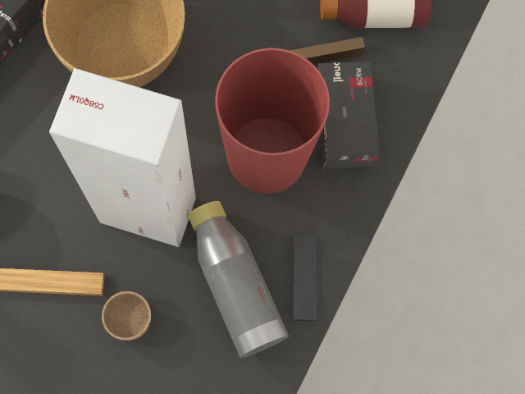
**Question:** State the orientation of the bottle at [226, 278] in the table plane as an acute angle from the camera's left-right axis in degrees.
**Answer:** 66°.

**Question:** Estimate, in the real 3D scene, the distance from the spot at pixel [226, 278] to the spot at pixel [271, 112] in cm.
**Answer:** 16 centimetres.

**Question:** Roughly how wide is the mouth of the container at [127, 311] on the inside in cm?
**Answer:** 4 centimetres.

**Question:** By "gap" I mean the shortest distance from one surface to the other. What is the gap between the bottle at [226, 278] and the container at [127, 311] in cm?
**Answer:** 5 centimetres.

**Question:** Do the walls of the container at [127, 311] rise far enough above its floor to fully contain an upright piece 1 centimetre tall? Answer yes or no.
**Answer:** Yes.

